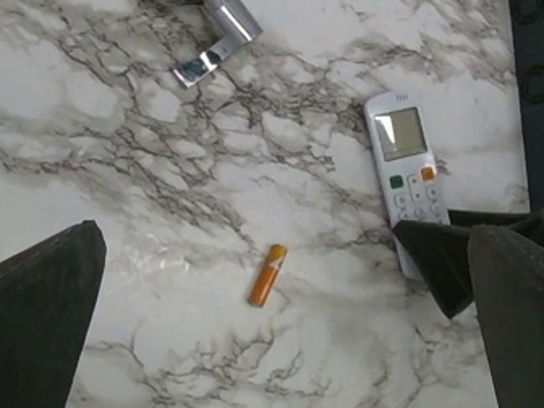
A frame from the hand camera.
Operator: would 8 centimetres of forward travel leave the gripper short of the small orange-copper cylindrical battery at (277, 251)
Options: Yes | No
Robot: Yes
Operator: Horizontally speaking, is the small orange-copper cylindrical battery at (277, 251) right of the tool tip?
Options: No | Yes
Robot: No
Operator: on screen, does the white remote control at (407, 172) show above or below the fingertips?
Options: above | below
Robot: above
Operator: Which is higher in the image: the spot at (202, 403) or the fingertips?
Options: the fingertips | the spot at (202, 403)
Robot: the fingertips
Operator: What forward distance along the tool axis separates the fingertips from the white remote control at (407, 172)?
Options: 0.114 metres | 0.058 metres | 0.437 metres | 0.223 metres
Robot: 0.223 metres
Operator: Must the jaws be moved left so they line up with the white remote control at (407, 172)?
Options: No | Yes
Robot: No
